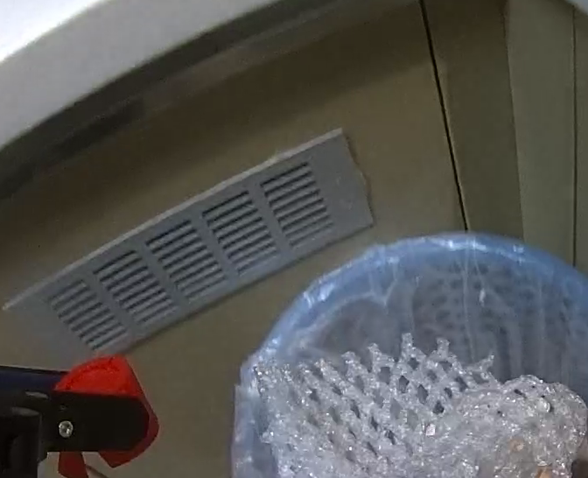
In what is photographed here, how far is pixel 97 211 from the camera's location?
0.350 m

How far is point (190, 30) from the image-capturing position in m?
0.275

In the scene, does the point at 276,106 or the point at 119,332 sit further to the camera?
the point at 119,332

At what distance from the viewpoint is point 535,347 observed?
41.3cm

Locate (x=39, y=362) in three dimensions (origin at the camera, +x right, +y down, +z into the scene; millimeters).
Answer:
(-172, 74, 407)

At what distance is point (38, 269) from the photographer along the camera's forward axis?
36.1 centimetres

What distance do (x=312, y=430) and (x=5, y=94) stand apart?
0.668ft

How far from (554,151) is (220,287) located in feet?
0.716

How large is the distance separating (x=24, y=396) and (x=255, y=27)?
0.204 m

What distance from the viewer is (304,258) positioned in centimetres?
42.0

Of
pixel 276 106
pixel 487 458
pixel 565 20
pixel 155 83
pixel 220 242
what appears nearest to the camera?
pixel 487 458

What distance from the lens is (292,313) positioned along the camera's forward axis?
0.418 meters

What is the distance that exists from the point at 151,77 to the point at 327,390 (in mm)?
192

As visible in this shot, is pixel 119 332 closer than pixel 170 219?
No

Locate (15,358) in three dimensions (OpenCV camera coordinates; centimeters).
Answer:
(-18.6, 6.9, 39.8)

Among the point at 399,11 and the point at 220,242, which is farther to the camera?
the point at 220,242

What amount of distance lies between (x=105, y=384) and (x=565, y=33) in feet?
0.797

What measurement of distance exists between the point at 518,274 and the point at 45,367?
314mm

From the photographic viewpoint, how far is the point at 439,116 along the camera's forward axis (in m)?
0.373

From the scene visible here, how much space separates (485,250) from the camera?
401 mm

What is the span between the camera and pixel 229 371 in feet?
1.541

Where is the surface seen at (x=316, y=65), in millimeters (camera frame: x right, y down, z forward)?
(9, -89, 330)

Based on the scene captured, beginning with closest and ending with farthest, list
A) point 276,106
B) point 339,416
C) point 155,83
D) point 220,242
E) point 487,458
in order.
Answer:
1. point 487,458
2. point 339,416
3. point 155,83
4. point 276,106
5. point 220,242
